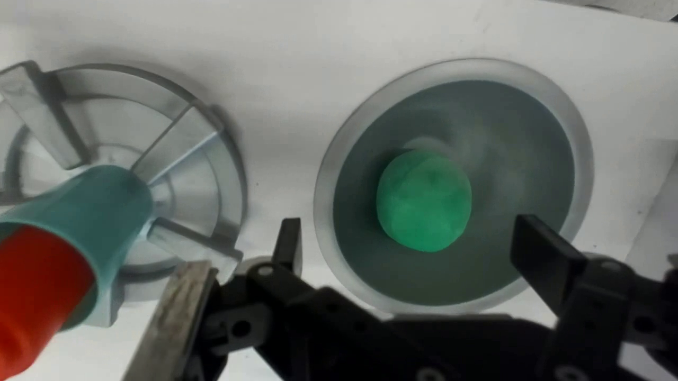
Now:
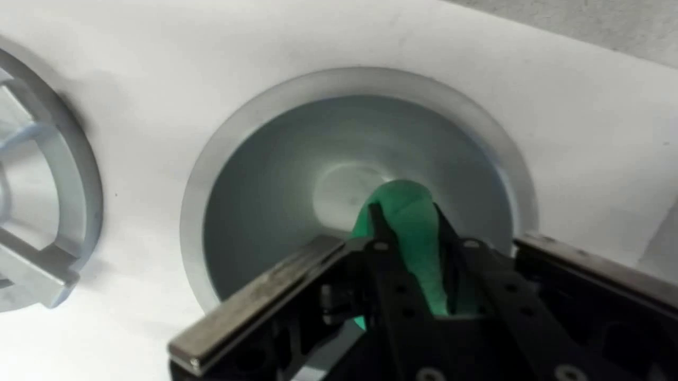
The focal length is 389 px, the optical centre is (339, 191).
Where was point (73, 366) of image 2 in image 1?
hidden
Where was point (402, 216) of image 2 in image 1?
moved
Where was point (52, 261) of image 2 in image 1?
[222, 244]
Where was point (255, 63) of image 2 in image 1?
[367, 64]
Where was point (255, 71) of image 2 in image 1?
[368, 71]
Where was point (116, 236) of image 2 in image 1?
[255, 219]
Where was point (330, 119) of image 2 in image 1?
[429, 102]
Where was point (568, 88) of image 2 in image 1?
[613, 56]
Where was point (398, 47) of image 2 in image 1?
[481, 39]
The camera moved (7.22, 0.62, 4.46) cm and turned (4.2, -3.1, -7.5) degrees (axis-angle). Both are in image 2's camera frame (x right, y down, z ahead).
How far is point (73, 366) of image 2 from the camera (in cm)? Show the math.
Same point in image 1: hidden, so can't triangulate
Estimated depth ≈ 23.1 cm
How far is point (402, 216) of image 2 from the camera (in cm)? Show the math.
Same point in image 1: it moved, so can't triangulate
Estimated depth ≈ 14.7 cm
